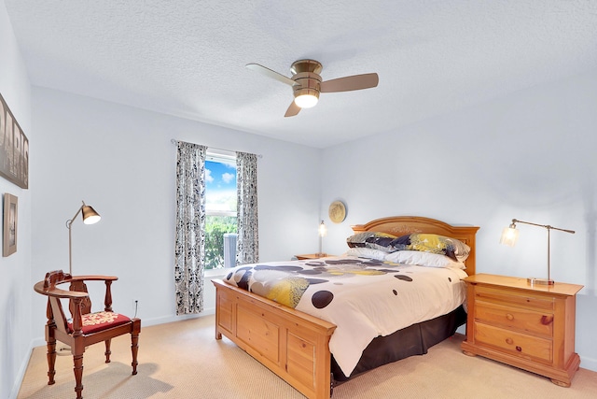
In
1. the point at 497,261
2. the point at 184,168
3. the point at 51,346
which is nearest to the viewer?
the point at 51,346

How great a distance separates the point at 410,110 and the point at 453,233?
158 centimetres

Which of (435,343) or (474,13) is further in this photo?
(435,343)

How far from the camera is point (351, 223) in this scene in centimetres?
534

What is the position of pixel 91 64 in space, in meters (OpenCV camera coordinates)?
(-1.85, -1.20, 2.89)

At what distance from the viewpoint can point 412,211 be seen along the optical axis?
4.44 m

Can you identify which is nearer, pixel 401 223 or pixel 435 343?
pixel 435 343

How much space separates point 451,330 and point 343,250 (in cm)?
222

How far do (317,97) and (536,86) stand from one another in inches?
92.7

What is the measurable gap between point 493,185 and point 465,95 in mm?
1039

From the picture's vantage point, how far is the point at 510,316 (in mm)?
2879

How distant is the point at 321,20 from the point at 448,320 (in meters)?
3.12

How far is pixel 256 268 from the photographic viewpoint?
3391mm

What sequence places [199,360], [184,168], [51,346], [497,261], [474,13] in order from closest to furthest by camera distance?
[474,13] < [51,346] < [199,360] < [497,261] < [184,168]

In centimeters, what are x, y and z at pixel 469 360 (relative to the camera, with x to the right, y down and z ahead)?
(160, 150, 302)

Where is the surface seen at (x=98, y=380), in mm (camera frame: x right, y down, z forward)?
(-1610, 1456, 2604)

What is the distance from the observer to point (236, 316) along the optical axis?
3240mm

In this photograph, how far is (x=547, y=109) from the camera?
3.23m

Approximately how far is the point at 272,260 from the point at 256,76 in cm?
306

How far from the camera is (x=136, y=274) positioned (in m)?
3.89

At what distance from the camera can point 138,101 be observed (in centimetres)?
376

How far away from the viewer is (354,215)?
5.29m

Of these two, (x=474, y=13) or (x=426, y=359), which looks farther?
(x=426, y=359)
